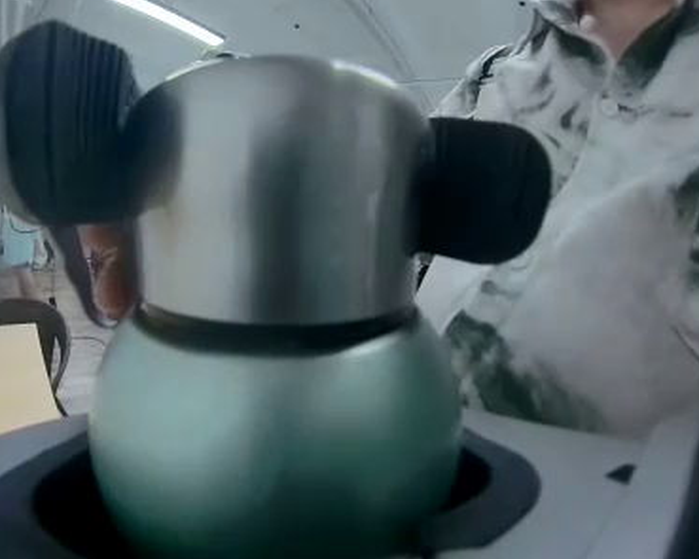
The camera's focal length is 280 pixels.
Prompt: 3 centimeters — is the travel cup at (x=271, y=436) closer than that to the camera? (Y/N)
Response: N

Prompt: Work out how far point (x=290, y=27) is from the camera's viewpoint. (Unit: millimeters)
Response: approximately 3101 millimeters

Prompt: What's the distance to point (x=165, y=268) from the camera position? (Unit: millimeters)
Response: approximately 55 millimeters

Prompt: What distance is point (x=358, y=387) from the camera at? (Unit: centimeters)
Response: approximately 6.1 centimeters

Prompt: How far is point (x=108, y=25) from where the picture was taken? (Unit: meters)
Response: approximately 2.536 meters

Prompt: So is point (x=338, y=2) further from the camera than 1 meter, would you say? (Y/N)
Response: Y

